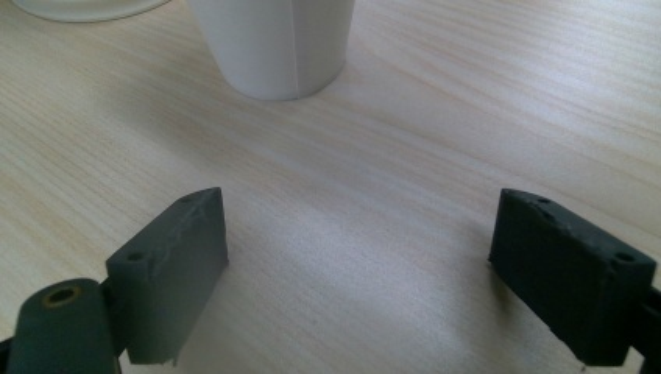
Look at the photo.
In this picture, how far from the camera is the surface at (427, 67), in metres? 0.146 m
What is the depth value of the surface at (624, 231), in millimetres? 111 mm
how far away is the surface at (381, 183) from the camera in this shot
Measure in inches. 4.7 in
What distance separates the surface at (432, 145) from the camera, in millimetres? 127 mm
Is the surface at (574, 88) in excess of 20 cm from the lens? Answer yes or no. no
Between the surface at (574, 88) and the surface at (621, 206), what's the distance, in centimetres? 5.5 cm
